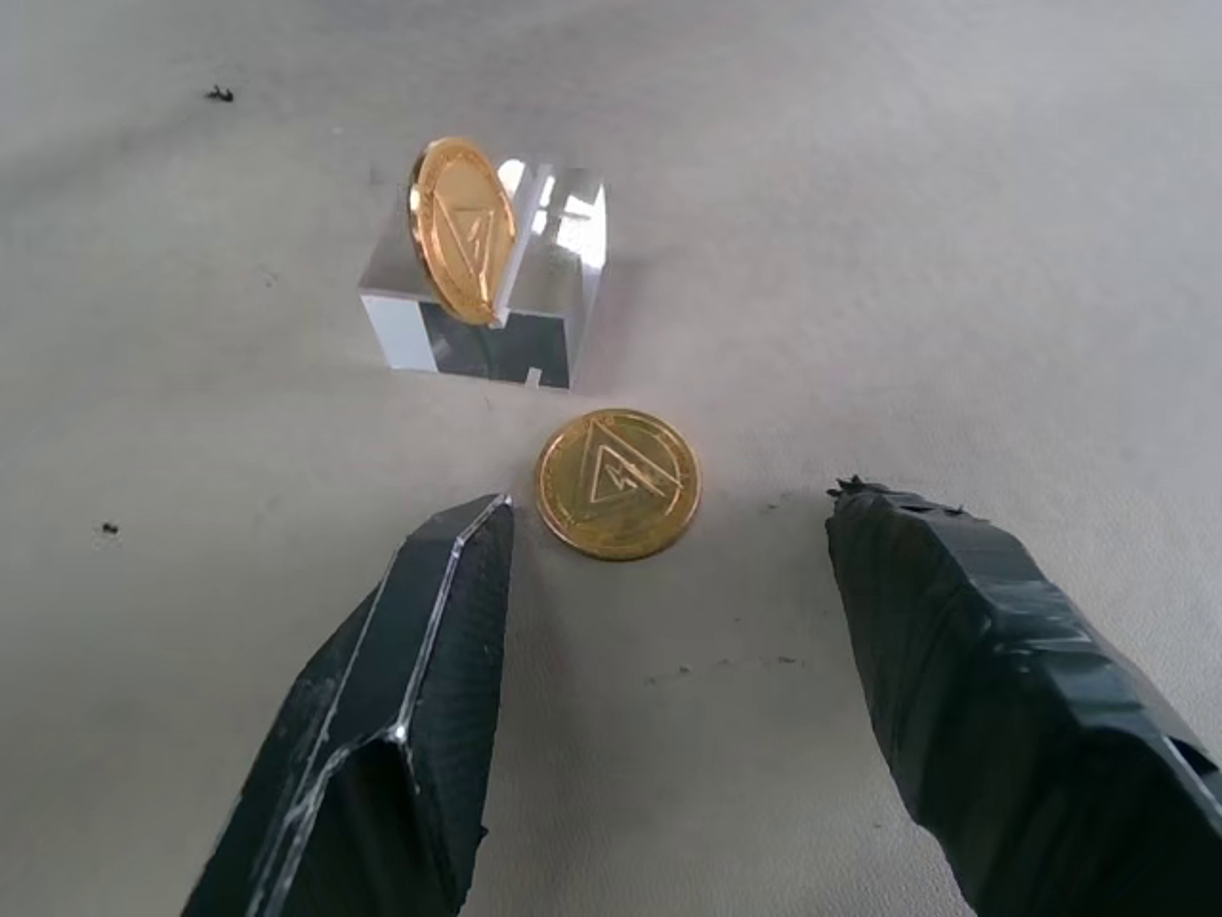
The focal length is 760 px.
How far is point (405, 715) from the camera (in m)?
0.061
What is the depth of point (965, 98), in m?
0.145
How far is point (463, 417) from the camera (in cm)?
11.5
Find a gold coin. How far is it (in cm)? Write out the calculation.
Pixel: (617, 476)
Edge pixels: (537, 484), (699, 484)
Size in pixels = 699 - 537 = 162 px
Real size ≈ 2.3 cm
Depth = focal length * real size / size in pixels = 760 * 2.3 / 162 = 10.8 cm
